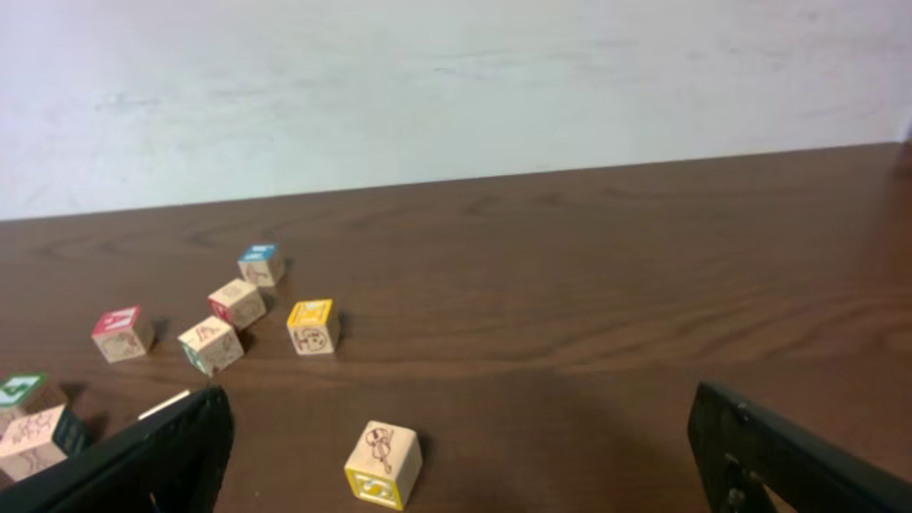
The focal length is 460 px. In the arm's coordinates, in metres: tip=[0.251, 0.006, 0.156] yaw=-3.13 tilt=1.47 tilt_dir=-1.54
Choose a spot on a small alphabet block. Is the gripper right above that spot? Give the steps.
Small alphabet block: pixel (385, 460)
Spot straight below the gripper: below the image
Offset right in the image ≈ -0.052 m
Offset up in the image ≈ 0.090 m
Image right, in the arm's axes = (cos(yaw), sin(yaw)) = (cos(-3.13), sin(-3.13)) = (-1.000, -0.012)
Image up, in the arm's axes = (-sin(yaw), cos(yaw)) = (0.012, -1.000)
Move = offset right × image right + offset up × image up = -0.052 × (-1.000, -0.012) + 0.090 × (0.012, -1.000) = (0.053, -0.089) m
Goal = tip + move = (0.251, 0.006) + (0.053, -0.089) = (0.304, -0.083) m
Distance to move = √(0.053² + (-0.089)²) = 0.104 m
Lined up (within 0.02 m)? 0.104 ≥ 0.02, so no
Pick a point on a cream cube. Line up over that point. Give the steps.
Cream cube: pixel (315, 318)
Spot straight below the gripper: below the image
Offset right in the image ≈ -0.121 m
Offset up in the image ≈ 0.210 m
Image right, in the arm's axes = (cos(yaw), sin(yaw)) = (cos(-3.13), sin(-3.13)) = (-1.000, -0.012)
Image up, in the arm's axes = (-sin(yaw), cos(yaw)) = (0.012, -1.000)
Move = offset right × image right + offset up × image up = -0.121 × (-1.000, -0.012) + 0.210 × (0.012, -1.000) = (0.124, -0.209) m
Goal = tip + move = (0.251, 0.006) + (0.124, -0.209) = (0.375, -0.203) m
Distance to move = √(0.124² + (-0.209)²) = 0.243 m
Lined up to begin with (within 0.02 m)? 0.243 ≥ 0.02, so no
